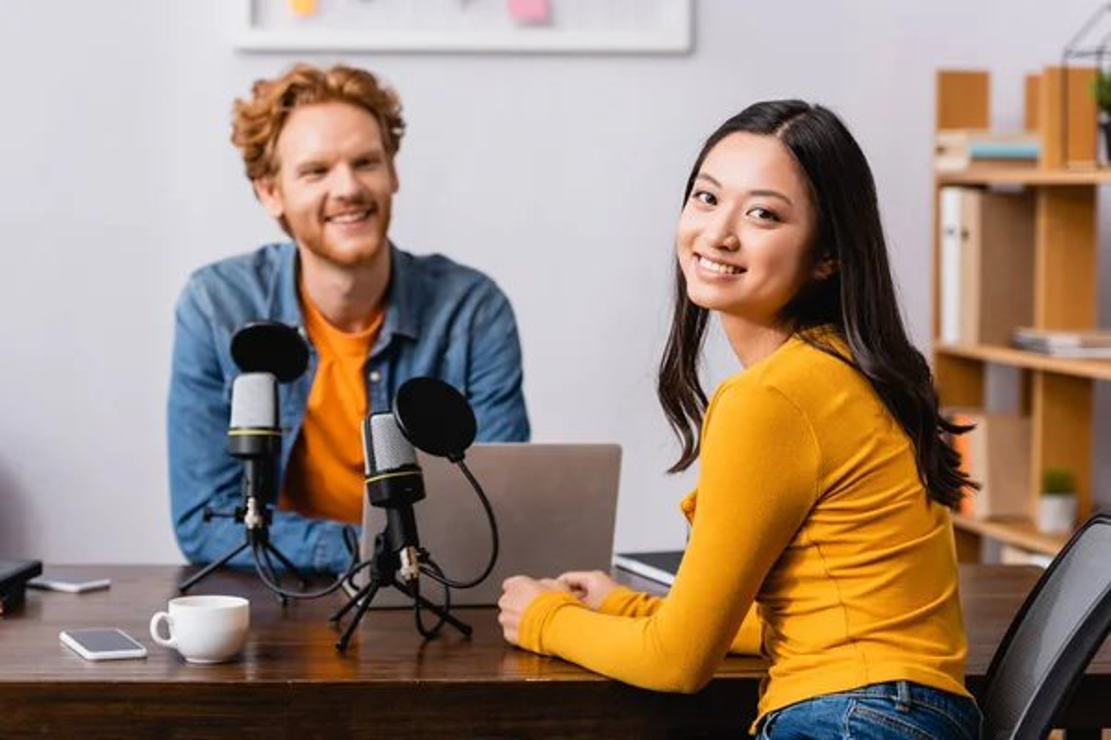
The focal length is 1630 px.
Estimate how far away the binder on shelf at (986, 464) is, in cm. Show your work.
Endpoints: (991, 412), (991, 519)
True span ≈ 25.2 cm
Span in pixels = 519 − 412 = 107 px
Depth = focal length × true span / span in pixels = 1630 × 25.2 / 107 = 383.9 cm
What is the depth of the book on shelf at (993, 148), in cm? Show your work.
Endpoints: (933, 150), (1039, 150)
True span ≈ 24.9 cm
Span in pixels = 1039 − 933 = 106 px
Depth = focal length × true span / span in pixels = 1630 × 24.9 / 106 = 382.9 cm
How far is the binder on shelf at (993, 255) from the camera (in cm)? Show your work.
Endpoints: (986, 189), (986, 343)
True span ≈ 36.5 cm
Span in pixels = 343 − 189 = 154 px
Depth = focal length × true span / span in pixels = 1630 × 36.5 / 154 = 386.3 cm
